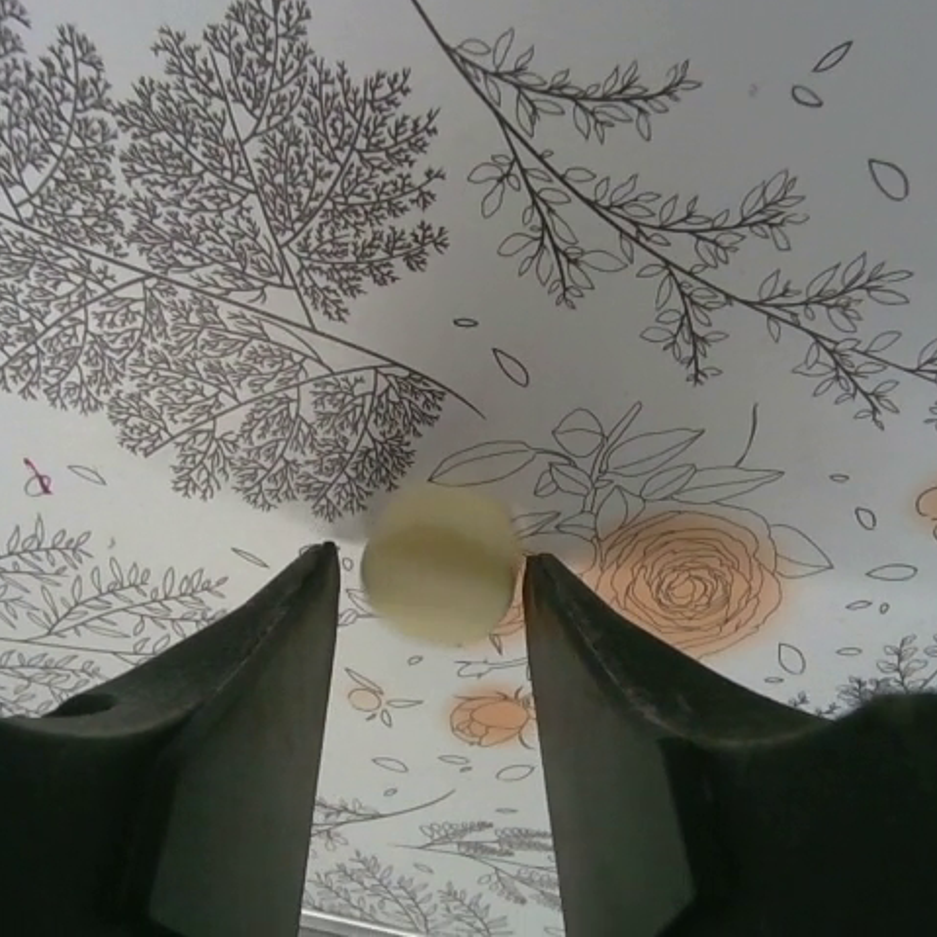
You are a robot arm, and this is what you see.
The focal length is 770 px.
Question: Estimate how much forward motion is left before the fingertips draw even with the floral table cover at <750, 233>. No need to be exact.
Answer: ~2 cm.

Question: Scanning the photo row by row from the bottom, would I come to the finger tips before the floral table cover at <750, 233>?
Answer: Yes.

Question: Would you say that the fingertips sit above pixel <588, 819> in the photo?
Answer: Yes.

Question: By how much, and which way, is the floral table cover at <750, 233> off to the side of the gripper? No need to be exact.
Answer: 5 cm to the right.

